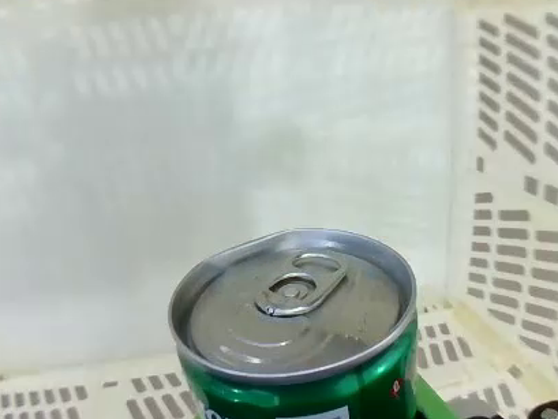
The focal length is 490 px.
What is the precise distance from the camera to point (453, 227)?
0.340 metres

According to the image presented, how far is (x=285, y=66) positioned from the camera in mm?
291

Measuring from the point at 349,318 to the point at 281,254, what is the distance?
1.07 inches

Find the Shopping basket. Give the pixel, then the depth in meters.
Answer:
(553, 182), 0.237 meters

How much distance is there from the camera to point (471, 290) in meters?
0.332

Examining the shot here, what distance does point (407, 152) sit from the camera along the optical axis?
322 mm

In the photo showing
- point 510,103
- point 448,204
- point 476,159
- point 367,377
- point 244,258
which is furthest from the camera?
point 448,204

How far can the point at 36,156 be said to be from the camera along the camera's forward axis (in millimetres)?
273

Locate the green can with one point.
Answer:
(300,386)

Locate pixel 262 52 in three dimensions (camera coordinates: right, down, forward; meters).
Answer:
(-0.010, -0.094, 0.285)

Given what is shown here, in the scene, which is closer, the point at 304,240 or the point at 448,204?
the point at 304,240

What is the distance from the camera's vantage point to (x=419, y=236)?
0.340 meters

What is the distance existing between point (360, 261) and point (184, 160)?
0.201 metres

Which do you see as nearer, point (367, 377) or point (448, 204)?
point (367, 377)

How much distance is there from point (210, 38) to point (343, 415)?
0.790 feet

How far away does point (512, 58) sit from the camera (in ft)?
0.837

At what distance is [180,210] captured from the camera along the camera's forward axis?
0.302 m

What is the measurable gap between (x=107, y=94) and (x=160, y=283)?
0.406 ft

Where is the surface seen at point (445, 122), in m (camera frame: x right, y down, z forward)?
(0.112, -0.060, 0.320)
